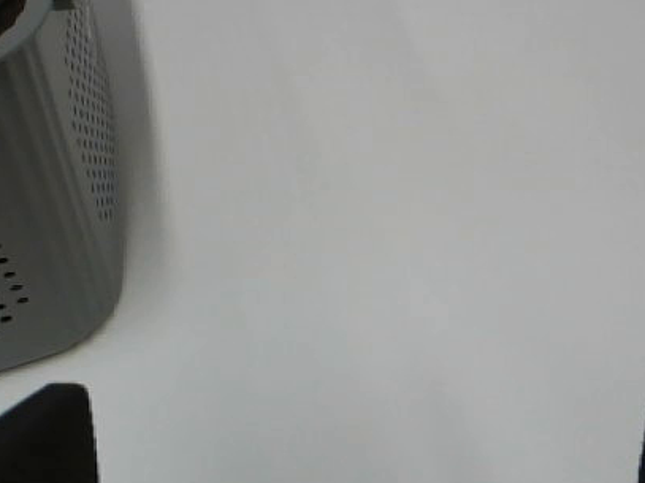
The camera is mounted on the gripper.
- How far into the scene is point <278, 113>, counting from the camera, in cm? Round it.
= 56
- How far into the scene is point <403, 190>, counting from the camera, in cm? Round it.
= 51
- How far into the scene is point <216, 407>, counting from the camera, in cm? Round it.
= 41
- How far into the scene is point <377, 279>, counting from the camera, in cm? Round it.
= 46
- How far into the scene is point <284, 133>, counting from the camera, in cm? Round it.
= 54
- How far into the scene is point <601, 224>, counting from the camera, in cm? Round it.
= 49
